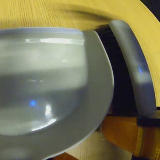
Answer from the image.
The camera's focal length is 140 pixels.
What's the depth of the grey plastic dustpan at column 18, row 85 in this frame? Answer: about 12.6 cm
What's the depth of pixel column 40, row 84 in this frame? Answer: about 13.6 cm
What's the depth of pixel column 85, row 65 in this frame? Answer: about 16.0 cm
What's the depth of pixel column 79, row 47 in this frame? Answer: about 16.0 cm
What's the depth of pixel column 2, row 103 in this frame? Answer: about 11.6 cm
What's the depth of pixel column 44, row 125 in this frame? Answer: about 12.9 cm
